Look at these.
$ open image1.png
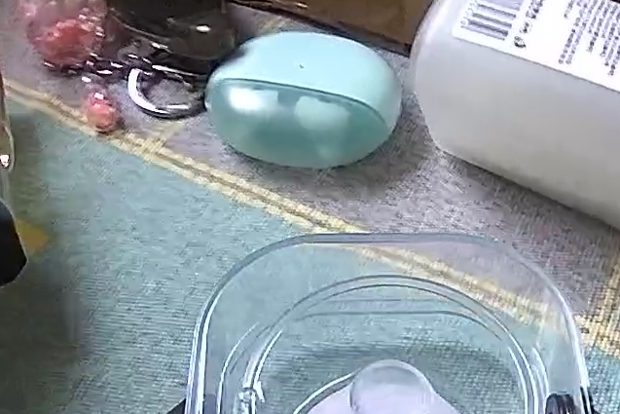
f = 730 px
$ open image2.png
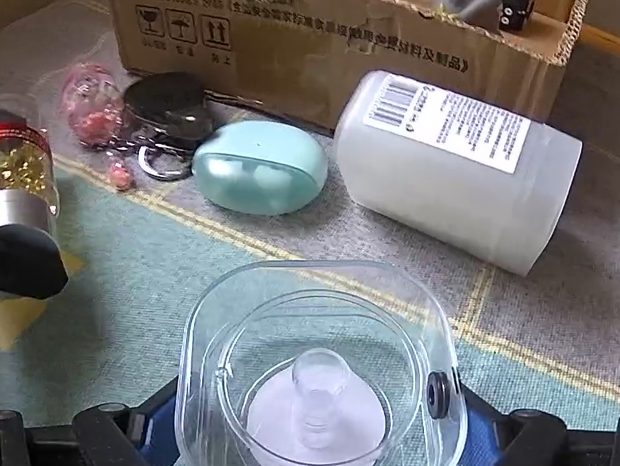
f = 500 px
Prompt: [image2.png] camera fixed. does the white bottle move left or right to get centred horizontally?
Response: Left.

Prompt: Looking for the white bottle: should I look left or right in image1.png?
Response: Right.

